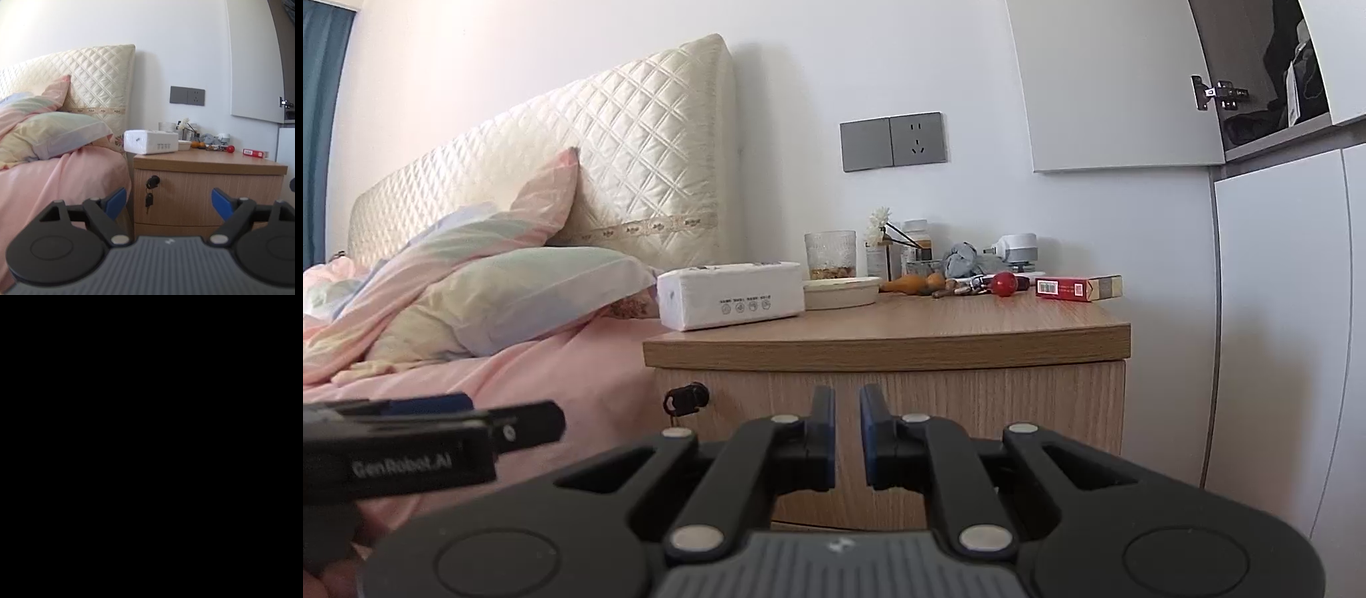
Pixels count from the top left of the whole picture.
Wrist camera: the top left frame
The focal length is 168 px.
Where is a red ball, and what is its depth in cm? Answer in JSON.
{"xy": [230, 149], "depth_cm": 60.1}
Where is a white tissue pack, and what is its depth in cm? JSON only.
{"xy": [151, 142], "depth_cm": 40.5}
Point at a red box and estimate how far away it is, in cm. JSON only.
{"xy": [255, 153], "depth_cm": 52.1}
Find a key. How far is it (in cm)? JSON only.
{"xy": [150, 199], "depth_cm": 35.1}
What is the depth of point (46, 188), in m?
0.191
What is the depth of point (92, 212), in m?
0.079
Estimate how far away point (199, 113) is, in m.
0.804
